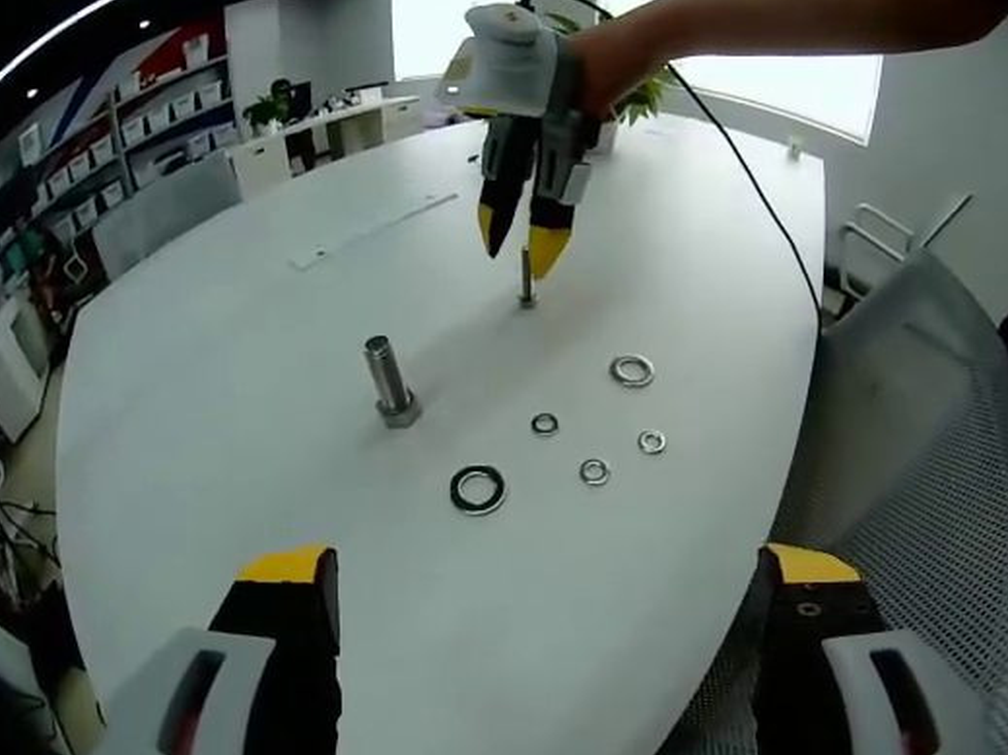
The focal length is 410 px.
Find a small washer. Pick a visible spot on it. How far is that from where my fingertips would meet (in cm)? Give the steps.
Where the fingertips would meet: at (547, 568), depth ≈ 11.6 cm
Small washer: at (470, 472), depth ≈ 25.2 cm
Forward = object depth − fingertip depth = 25.2 − 11.6 = 13.6 cm
Right of the fingertips ≈ -4.5 cm
Down from the fingertips ≈ 0.3 cm
Distance = √(forward² + right² + down²) = √(13.6² + (-4.5)² + 0.3²) = 14.3 cm
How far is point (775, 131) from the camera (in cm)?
175.7
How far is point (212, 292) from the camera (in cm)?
44.5
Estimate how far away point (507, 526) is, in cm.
22.6
